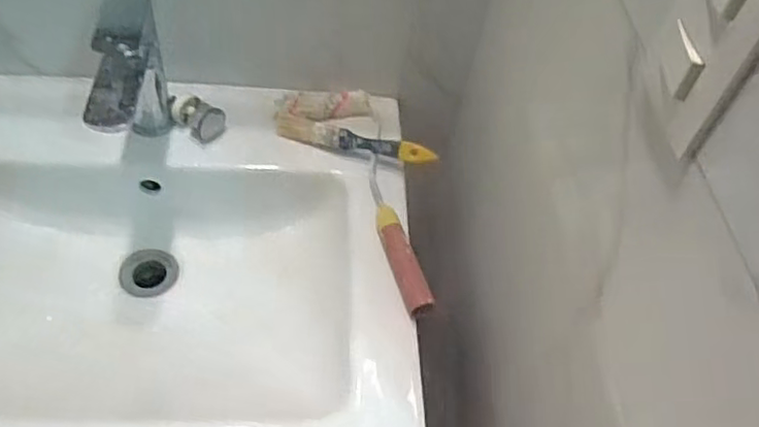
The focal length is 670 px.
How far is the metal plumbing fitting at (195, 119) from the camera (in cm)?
73.9
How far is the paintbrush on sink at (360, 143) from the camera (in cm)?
74.1
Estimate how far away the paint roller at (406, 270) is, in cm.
71.7
